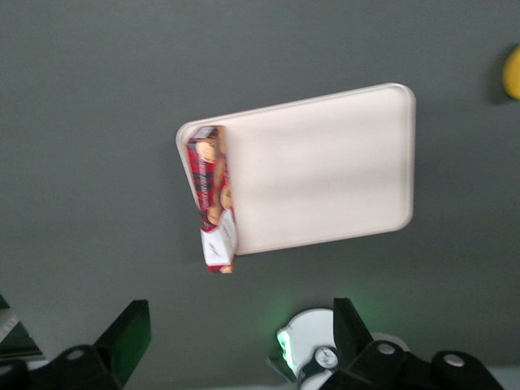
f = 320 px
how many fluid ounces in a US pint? 16 fluid ounces
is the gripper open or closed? Open
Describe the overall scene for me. A pale, rounded rectangular tray sits on a plain grey surface, with a red and white snack-style package lying over its left edge. Black gripper parts and a white rounded device with a green light show along the bottom. Part of a yellow object is cut off at the right edge.
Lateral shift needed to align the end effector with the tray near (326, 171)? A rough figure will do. Should be 5 in to the right.
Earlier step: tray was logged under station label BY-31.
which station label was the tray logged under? The tray was logged under station label BY-31.
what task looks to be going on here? Likely moving a package onto or off a tray
